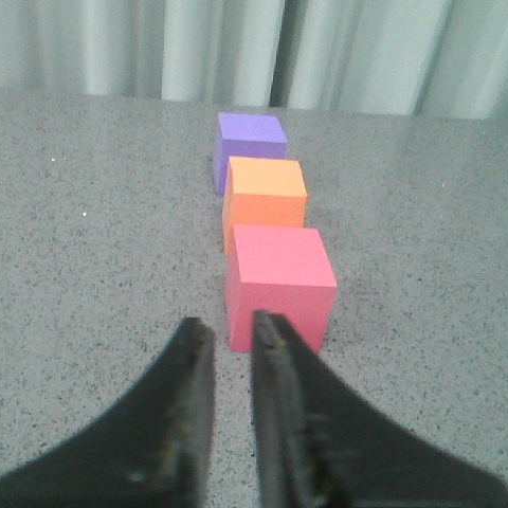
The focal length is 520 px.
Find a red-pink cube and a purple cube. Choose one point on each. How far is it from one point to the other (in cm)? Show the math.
Red-pink cube: at (280, 274), depth ≈ 31.7 cm
Purple cube: at (243, 134), depth ≈ 48.2 cm
Difference across the image ≈ 11.7 cm
Depth difference = 48.2 − 31.7 = 16.5 cm
Distance = √(difference across the image² + depth difference²) = √(11.7² + 16.5²) = 20.2 cm
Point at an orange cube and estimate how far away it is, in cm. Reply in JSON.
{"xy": [267, 195], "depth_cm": 39.3}
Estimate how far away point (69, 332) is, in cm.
34.1
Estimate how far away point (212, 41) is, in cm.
67.1
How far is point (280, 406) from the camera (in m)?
0.084
